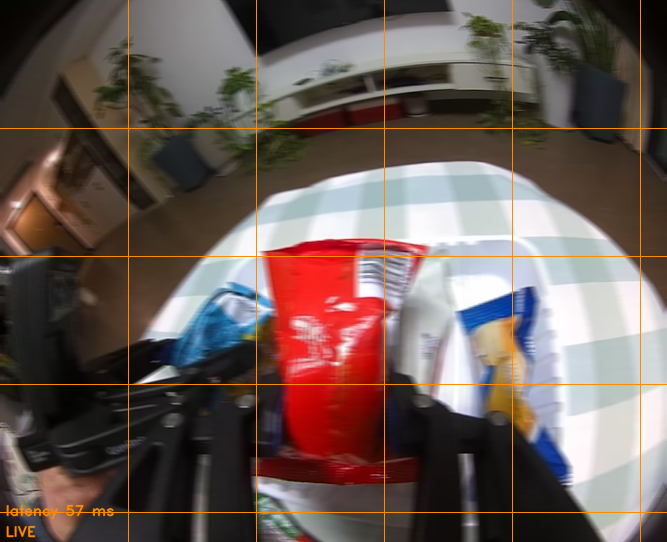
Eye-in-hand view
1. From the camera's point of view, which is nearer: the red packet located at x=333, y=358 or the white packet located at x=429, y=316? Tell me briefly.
The red packet is closest.
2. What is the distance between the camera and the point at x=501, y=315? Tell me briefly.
I'd estimate 13.3 cm.
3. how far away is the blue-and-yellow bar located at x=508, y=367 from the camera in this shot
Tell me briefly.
It's 10.9 cm away.
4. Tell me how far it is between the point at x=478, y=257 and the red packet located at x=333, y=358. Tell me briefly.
Around 15.4 cm.
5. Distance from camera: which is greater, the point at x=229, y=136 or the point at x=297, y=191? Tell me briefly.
I'd go with the point at x=229, y=136.
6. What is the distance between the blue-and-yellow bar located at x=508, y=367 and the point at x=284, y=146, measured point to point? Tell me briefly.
Approximately 177.4 cm.
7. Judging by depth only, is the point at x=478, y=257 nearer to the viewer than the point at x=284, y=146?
Yes
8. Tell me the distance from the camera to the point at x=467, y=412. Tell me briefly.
13.4 cm or so.
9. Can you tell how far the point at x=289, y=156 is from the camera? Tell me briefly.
151.6 cm from the camera.
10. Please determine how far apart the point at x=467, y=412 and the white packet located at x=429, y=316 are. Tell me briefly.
They're about 7.0 cm apart.
